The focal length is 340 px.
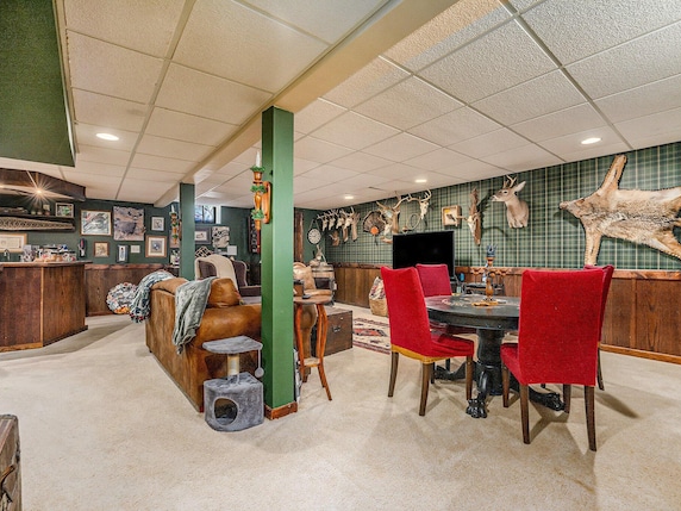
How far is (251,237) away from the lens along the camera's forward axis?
8637mm

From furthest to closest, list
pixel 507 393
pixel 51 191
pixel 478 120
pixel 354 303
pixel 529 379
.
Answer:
pixel 354 303
pixel 51 191
pixel 478 120
pixel 507 393
pixel 529 379

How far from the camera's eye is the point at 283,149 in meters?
2.64

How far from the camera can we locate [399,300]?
2.70 meters

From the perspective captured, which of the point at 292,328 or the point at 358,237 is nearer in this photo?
the point at 292,328

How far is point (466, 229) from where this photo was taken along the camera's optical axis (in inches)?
230

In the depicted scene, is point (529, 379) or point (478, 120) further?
point (478, 120)

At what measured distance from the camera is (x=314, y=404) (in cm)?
272

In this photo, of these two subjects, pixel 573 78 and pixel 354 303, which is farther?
pixel 354 303

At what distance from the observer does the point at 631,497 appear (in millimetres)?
1595

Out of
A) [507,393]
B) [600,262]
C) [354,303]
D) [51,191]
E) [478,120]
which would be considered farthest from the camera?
[354,303]

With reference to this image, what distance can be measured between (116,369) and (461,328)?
360 cm

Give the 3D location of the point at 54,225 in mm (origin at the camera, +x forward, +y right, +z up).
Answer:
(6930, -5620, 590)

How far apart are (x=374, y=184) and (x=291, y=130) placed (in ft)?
11.1

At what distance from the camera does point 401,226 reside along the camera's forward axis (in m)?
7.02

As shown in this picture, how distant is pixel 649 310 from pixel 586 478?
10.2 ft

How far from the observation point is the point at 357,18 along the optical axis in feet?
5.80

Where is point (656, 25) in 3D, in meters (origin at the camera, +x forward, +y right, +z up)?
(1.84, 1.79, 1.30)

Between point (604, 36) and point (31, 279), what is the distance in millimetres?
6311

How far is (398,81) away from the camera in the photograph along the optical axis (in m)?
2.50

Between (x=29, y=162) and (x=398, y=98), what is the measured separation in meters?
4.95

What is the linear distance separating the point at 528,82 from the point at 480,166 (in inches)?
91.2

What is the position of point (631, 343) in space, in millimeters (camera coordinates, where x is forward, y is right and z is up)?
(3917, 3496, -1055)
